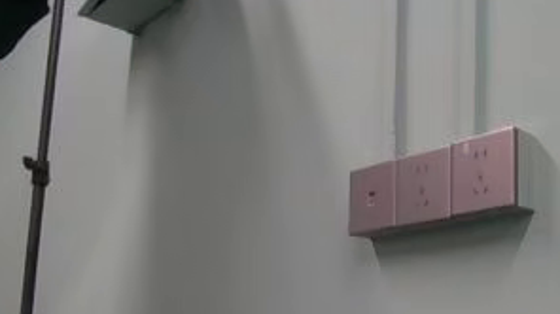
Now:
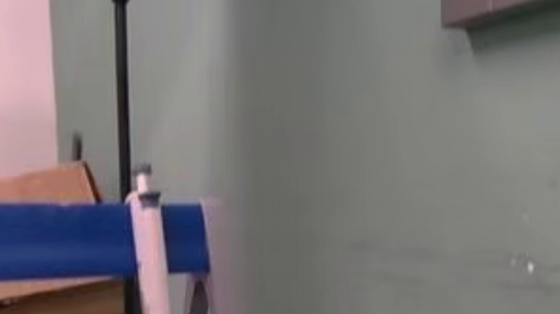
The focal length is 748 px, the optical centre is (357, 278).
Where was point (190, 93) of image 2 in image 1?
[100, 272]
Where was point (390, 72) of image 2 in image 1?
[299, 272]
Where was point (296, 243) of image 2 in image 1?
out of view
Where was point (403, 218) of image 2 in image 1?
out of view
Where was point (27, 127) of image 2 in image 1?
out of view
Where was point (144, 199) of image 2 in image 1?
out of view
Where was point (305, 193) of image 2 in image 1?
out of view
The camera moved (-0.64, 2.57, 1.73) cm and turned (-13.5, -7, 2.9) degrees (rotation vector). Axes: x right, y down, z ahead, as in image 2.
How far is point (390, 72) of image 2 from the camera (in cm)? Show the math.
In image 1: (299, 272)
Lens distortion: small
Corrected for the turn = (299, 272) rotated by (13.5, 7, -2.9) degrees = (386, 93)
Shift in y = 93 - 72 = 21 px
Pixels from centre = 93 - 278 = -185 px
Depth = (focal length × move down - pixels from centre × move ahead) / shift = (748 × 2.57 - (-185) × 1.73) / 21 = (1922.36 - (-320.05)) / 21 = 2242.41 / 21 = 106.8 cm
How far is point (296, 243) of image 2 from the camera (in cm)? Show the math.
In image 1: out of view, so can't triangulate
Depth ≈ 130.6 cm
